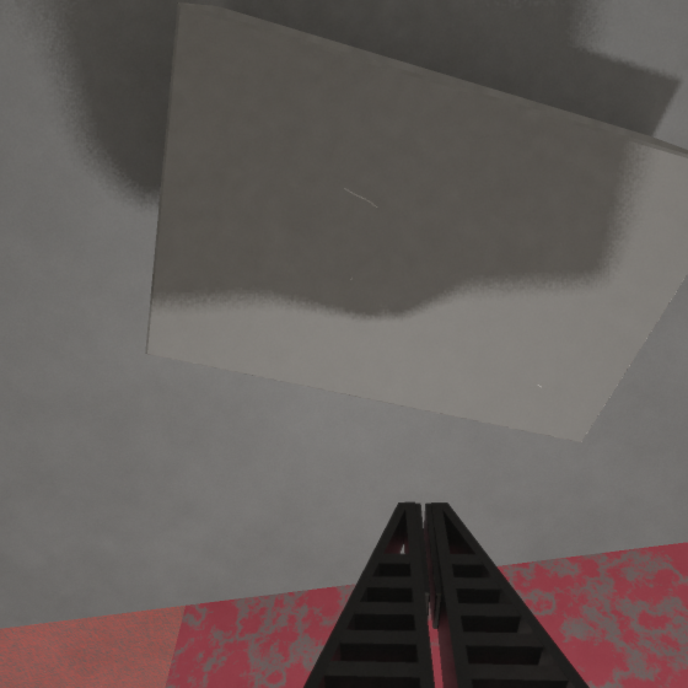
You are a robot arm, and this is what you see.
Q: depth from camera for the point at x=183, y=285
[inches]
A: 5.9 in.
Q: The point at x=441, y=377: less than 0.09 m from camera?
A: No.
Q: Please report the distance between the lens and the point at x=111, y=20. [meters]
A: 0.162 m.
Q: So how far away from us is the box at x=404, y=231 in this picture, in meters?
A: 0.144 m.
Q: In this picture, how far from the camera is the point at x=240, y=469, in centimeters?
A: 25.5 cm.
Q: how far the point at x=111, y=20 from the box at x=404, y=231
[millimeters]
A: 109 mm.
